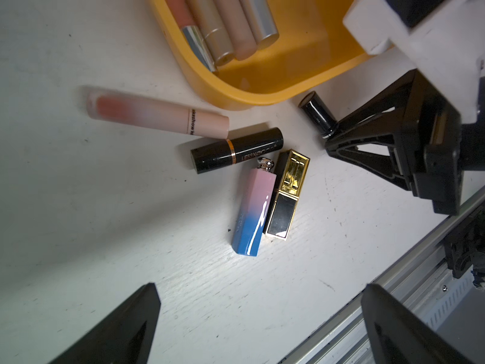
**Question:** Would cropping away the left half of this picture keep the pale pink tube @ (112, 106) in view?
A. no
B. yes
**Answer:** A

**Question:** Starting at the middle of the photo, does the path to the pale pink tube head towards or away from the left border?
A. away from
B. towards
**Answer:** B

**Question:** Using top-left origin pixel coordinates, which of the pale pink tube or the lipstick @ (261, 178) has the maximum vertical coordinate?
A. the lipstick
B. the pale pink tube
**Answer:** A

